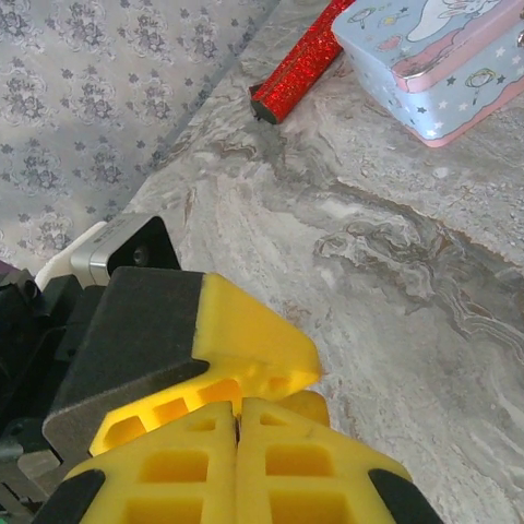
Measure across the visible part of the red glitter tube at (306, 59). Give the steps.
Physical size ≈ 4.2 cm
Opposite edges: (293, 47), (322, 74)
Size in pixels = √((322 - 293)² + (74 - 47)²) = 40 px
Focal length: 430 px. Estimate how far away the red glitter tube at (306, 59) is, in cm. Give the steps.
Depth = focal length × physical size / size in pixels = 430 × 4.2 / 40 = 45.1 cm
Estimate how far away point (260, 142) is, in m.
0.46
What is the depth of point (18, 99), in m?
0.49
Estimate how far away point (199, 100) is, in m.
0.64
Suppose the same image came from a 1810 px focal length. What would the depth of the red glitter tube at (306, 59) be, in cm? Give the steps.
Depth = focal length × physical size / size in pixels = 1810 × 4.2 / 40 = 190.1 cm
